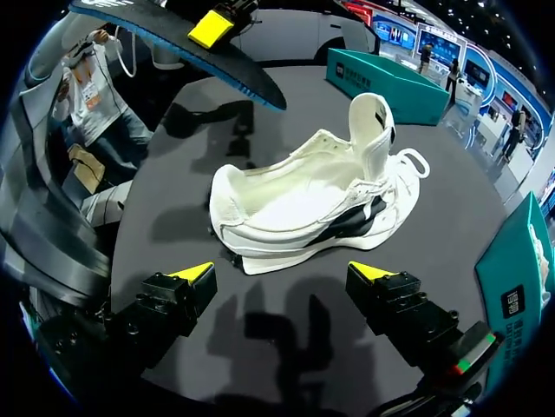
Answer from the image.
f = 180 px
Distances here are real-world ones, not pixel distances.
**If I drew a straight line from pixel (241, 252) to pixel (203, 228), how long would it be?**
0.105 m

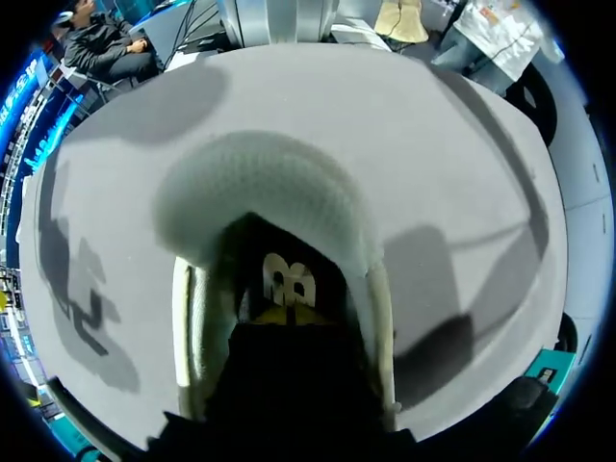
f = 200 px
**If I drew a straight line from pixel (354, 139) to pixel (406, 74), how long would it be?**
0.158 m

